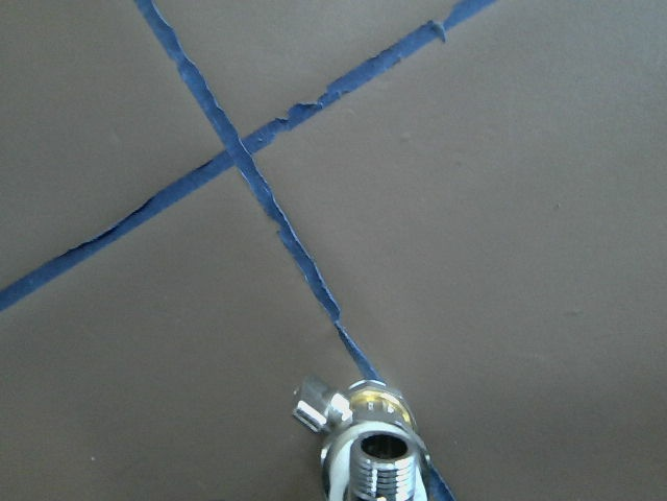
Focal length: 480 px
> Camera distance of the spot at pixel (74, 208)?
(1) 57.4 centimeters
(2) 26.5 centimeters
2
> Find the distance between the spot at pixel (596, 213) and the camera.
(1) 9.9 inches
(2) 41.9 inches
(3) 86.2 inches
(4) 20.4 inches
1
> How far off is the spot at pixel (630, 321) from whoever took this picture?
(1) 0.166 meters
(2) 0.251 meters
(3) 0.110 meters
2
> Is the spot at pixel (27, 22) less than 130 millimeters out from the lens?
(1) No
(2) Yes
1
